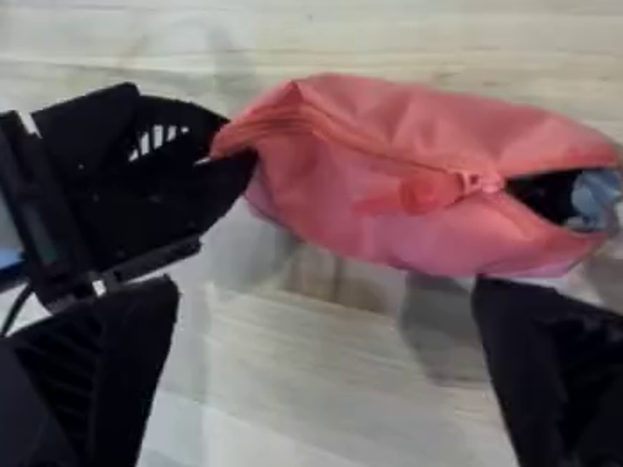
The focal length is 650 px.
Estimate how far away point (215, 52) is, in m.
0.460
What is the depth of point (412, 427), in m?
0.380
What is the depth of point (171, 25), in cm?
48.1
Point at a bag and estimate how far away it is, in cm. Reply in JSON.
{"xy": [437, 182], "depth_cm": 28.9}
